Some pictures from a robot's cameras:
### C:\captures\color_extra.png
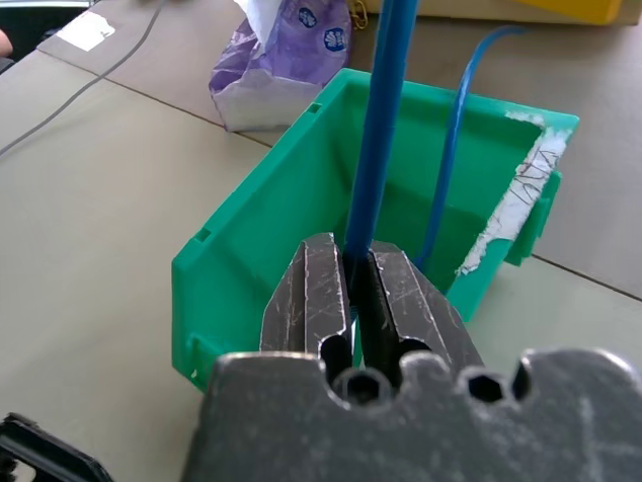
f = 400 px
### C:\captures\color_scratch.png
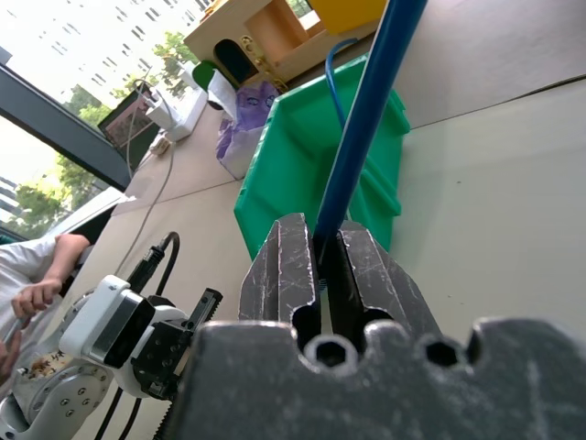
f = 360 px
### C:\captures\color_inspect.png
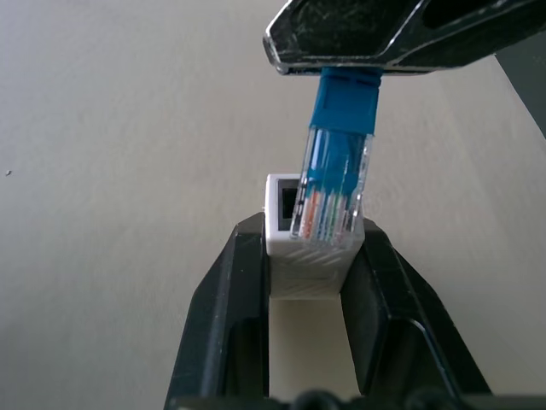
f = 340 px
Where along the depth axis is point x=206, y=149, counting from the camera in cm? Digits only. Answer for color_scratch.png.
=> 65
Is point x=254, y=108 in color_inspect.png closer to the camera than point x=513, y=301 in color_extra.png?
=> yes
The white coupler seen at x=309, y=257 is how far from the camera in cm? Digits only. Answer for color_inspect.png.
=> 7
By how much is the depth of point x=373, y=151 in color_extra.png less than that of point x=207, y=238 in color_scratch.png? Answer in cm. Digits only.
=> 43
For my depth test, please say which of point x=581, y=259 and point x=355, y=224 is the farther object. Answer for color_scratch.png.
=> point x=581, y=259
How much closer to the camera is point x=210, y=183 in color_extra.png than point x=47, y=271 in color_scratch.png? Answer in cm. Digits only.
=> 84
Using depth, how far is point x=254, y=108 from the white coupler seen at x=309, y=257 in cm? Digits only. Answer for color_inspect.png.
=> 10
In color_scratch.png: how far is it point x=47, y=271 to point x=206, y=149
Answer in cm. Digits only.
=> 90
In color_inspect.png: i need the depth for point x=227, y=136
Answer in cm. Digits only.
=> 14
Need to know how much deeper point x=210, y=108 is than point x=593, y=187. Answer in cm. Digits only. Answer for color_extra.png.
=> 17
